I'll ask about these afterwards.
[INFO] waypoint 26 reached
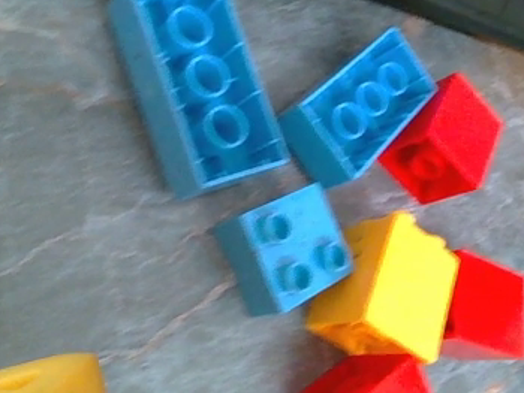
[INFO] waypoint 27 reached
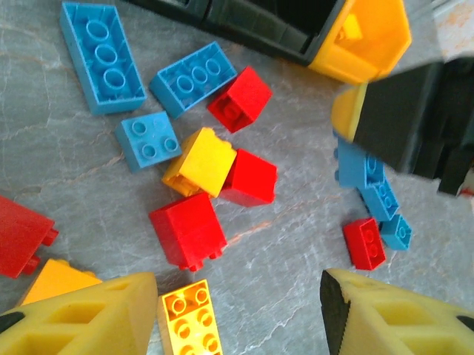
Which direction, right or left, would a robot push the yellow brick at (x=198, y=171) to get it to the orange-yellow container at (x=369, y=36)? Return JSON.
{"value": "right"}
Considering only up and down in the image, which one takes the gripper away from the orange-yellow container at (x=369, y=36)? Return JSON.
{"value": "down"}
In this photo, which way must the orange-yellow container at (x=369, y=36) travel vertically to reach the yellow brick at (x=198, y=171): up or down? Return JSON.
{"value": "down"}
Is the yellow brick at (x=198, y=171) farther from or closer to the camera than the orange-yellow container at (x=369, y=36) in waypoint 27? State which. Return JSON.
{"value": "closer"}
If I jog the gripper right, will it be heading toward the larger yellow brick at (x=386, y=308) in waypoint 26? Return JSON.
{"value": true}
